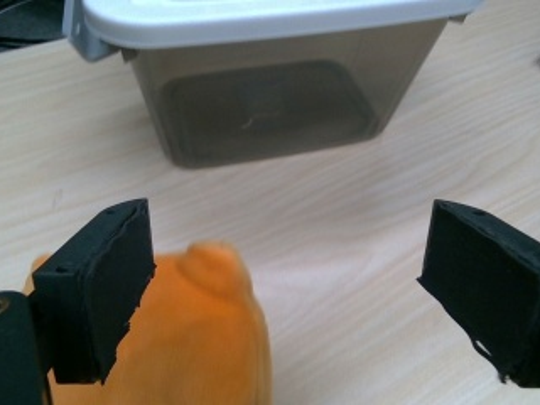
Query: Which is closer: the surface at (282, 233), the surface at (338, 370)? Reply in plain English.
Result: In the comparison between the surface at (282, 233) and the surface at (338, 370), the closer to the camera is the surface at (338, 370).
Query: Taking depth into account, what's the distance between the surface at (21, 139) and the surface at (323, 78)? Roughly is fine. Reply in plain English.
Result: The direct distance between the surface at (21, 139) and the surface at (323, 78) works out to 0.26 m.
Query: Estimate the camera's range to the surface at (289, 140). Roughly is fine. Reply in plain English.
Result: The distance from the camera to the surface at (289, 140) is 0.30 m.
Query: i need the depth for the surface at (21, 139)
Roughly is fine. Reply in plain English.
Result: The distance from the camera to the surface at (21, 139) is 0.31 m.
